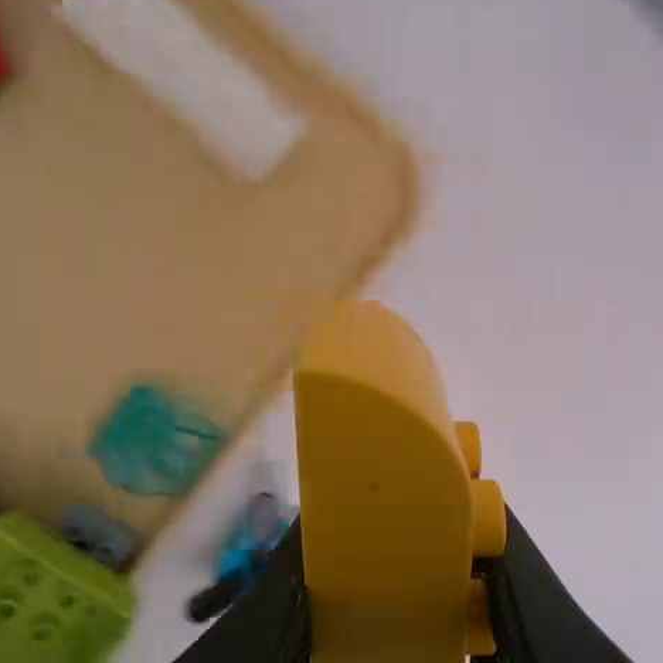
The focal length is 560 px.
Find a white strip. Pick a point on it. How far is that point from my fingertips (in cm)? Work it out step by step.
Where the fingertips would meet: at (394, 529), depth ≈ 9.5 cm
White strip: at (194, 84), depth ≈ 21.5 cm
Ahead = object depth - fingertip depth = 21.5 - 9.5 = 12.0 cm
Right of the fingertips ≈ -7.8 cm
Down from the fingertips ≈ -13.0 cm
Straight-line distance = √(ahead² + right² + down²) = √(12.0² + (-7.8)² + (-13.0)²) = 19.3 cm
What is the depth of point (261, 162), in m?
0.222
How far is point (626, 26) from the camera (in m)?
0.250
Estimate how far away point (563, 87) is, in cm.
24.8
